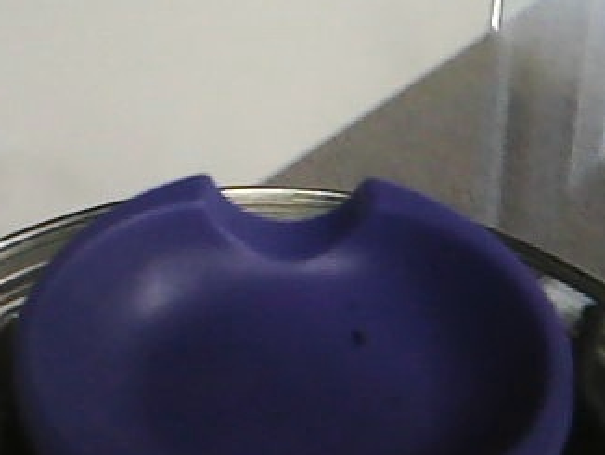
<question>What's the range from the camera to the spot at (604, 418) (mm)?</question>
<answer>81</answer>
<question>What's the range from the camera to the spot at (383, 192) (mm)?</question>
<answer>106</answer>
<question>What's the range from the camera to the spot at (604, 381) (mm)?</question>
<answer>87</answer>
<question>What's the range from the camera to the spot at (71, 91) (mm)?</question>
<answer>419</answer>
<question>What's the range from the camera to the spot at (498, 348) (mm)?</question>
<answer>93</answer>
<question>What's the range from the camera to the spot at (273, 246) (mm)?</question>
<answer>104</answer>
